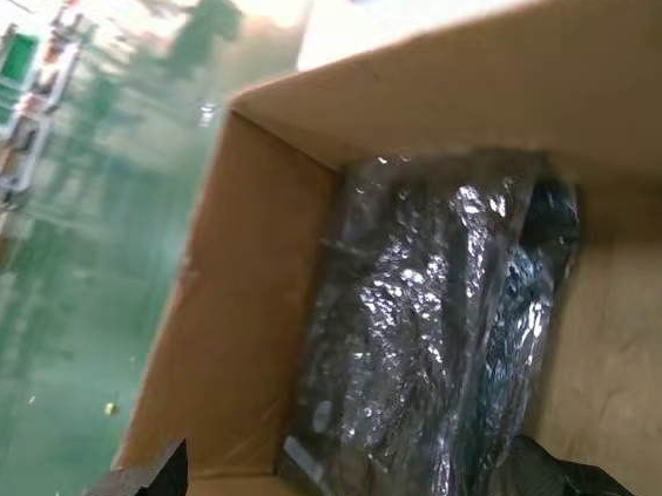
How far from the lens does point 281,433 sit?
1.123 ft

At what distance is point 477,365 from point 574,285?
0.248 ft

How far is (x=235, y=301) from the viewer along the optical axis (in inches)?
11.85

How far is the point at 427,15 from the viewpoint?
1.387ft

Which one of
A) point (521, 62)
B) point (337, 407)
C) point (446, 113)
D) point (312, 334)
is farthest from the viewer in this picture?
point (312, 334)

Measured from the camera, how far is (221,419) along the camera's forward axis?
1.001 ft

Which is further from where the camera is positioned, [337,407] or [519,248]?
[337,407]

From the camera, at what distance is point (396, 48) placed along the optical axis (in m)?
0.194

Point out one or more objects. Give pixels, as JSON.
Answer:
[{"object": "shiny crinkled bag", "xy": [429, 352]}]

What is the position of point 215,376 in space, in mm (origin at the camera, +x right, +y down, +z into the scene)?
(-75, 84, 298)

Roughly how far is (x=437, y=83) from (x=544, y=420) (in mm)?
192

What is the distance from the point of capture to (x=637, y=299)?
24.1cm

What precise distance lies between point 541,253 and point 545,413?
9.1 centimetres

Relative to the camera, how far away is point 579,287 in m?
0.262

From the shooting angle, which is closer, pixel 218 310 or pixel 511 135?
pixel 511 135

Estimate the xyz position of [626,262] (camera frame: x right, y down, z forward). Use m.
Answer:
(0.161, 0.008, 0.249)

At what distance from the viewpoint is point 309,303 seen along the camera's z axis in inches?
13.76

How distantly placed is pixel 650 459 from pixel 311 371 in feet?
0.679
